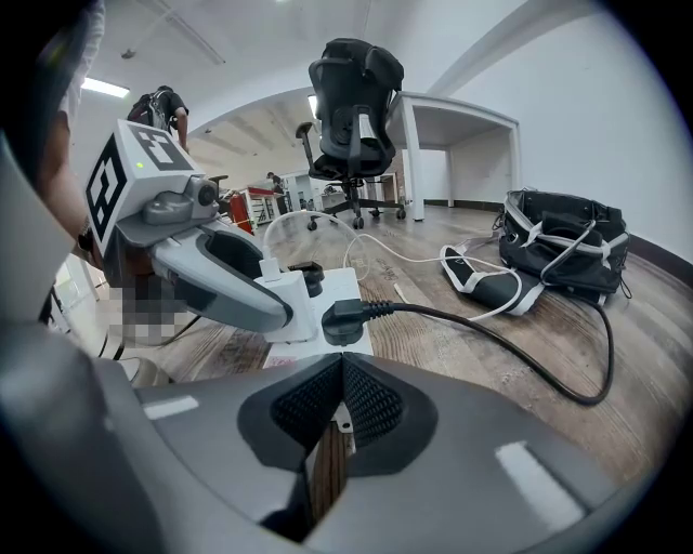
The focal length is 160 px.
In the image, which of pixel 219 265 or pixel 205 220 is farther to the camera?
pixel 205 220

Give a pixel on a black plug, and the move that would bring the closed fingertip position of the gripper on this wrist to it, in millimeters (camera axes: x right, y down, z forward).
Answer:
[341, 321], offset (4, -16, 18)

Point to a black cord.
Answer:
[509, 345]

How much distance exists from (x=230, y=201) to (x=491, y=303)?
1.81 metres

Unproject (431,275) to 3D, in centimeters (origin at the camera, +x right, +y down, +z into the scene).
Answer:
(15.8, 0.2, 27.8)

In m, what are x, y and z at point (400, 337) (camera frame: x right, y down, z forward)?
(0.059, 0.067, 0.164)

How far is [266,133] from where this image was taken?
423.0 centimetres

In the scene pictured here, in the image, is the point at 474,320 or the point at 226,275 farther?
the point at 474,320

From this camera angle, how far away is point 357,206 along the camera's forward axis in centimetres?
100.6

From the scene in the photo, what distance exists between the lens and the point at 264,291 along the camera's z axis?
10.4 centimetres

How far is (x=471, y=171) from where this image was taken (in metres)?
1.29

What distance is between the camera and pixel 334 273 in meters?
0.27

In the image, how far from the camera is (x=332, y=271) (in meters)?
0.28

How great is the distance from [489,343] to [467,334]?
26mm

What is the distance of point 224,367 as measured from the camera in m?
0.15

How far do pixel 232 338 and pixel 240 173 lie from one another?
6716 millimetres

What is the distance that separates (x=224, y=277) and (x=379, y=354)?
0.14 metres

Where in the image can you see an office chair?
(355, 108)

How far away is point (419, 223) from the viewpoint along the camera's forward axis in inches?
32.62

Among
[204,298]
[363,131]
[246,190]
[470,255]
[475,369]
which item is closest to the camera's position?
[204,298]

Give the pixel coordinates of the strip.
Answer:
(324,308)
